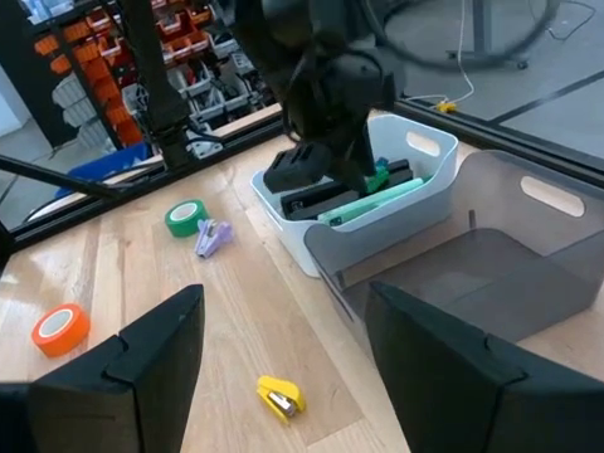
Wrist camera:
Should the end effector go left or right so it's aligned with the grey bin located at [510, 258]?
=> right
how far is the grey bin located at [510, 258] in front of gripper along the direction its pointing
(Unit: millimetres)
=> 231
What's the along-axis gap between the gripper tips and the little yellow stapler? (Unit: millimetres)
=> 155
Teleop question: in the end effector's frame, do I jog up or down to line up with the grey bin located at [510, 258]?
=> down
